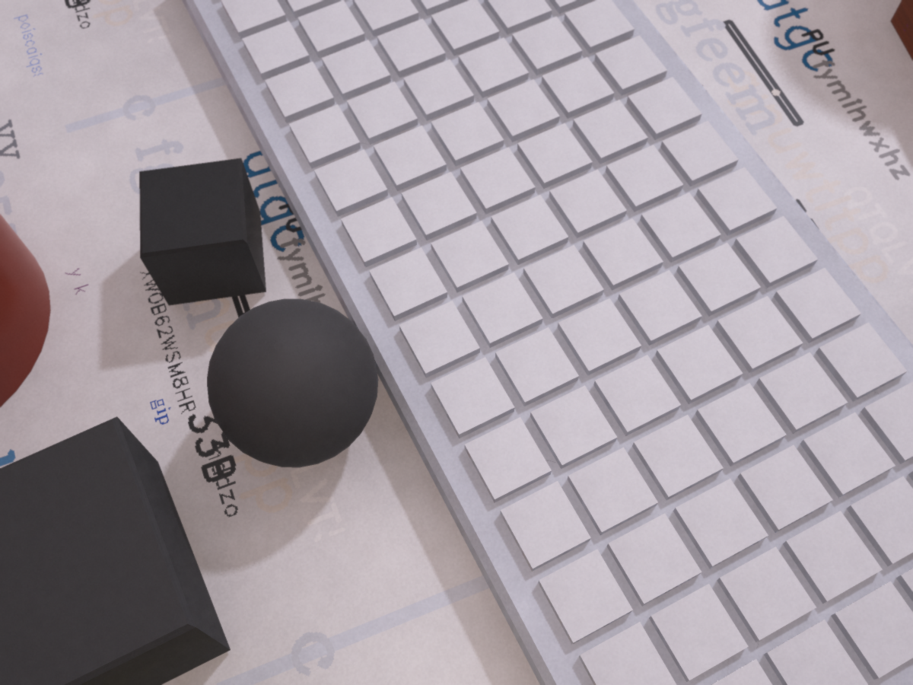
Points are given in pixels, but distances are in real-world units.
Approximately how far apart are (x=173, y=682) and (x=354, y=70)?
0.595ft

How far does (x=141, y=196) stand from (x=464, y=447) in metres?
0.112

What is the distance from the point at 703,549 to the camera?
0.741 ft

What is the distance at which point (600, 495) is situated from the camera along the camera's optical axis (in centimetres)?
23.2

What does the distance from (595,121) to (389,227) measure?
7.1 centimetres

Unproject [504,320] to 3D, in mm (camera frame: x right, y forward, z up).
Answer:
(13, 253, 6)

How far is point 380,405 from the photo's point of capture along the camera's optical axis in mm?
261

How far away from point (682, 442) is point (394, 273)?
0.089m

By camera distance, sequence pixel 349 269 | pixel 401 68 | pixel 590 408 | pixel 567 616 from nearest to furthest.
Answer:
pixel 567 616, pixel 590 408, pixel 349 269, pixel 401 68

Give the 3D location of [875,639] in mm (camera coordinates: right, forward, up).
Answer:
(96, 216, -68)

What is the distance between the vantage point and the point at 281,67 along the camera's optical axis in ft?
0.963

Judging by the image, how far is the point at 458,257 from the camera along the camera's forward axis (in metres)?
0.262

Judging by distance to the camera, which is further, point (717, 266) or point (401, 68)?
point (401, 68)

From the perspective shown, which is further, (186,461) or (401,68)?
(401,68)

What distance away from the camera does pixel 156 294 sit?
0.277 metres

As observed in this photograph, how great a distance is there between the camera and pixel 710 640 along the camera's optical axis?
21.6cm

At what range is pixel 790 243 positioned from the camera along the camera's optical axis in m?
0.263
